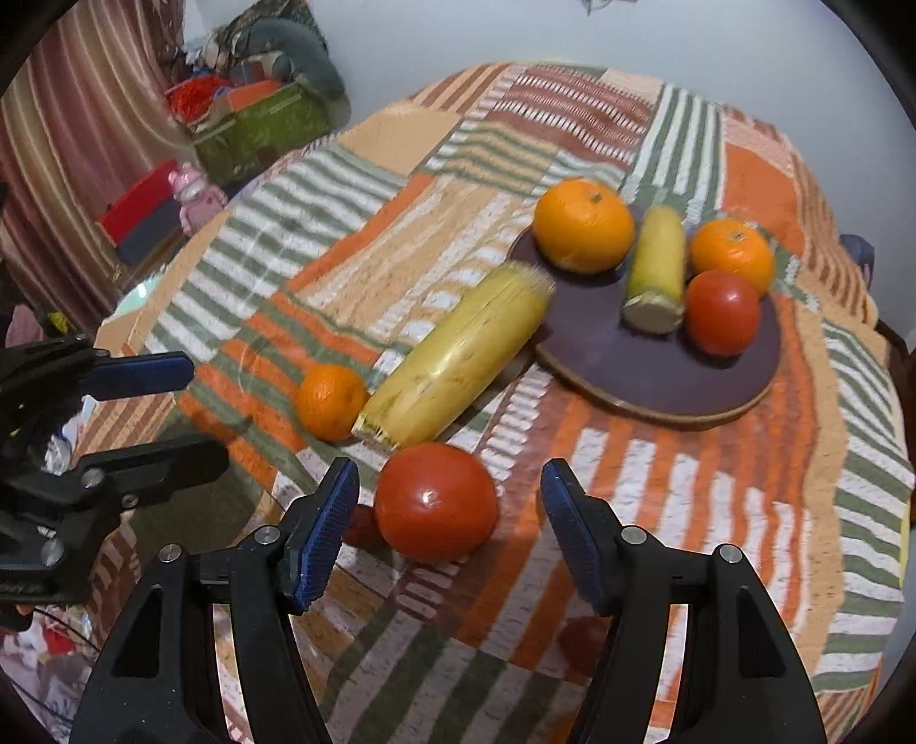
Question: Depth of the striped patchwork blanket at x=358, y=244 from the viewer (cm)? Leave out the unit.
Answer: 27.1

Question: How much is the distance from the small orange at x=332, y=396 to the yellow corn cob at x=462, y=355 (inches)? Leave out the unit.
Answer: 2.5

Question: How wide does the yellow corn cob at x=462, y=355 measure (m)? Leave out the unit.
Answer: 0.034

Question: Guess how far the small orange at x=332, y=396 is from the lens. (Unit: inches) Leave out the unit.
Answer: 6.3

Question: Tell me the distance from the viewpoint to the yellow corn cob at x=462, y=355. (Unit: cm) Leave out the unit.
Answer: 14.7

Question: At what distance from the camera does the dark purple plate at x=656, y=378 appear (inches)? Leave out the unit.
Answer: 6.4

